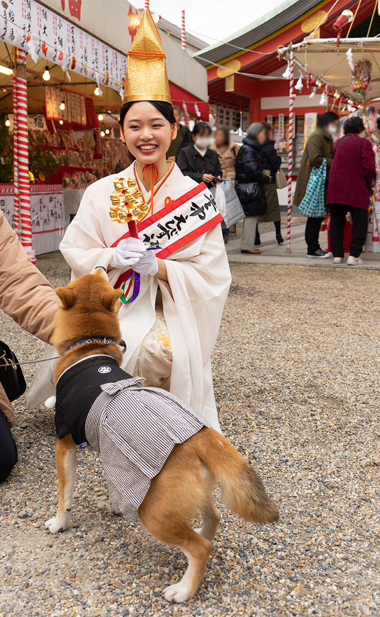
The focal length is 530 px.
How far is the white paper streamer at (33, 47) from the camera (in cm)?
566.4
